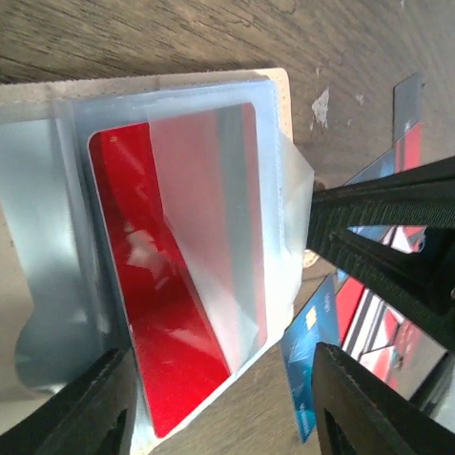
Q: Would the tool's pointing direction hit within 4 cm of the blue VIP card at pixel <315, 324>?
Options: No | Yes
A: No
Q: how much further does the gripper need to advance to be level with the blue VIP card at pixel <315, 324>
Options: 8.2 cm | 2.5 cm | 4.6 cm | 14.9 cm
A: 8.2 cm
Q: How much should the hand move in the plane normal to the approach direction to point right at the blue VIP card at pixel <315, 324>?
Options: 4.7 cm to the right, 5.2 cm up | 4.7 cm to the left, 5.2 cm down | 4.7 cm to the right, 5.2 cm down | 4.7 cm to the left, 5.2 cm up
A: 4.7 cm to the right, 5.2 cm down
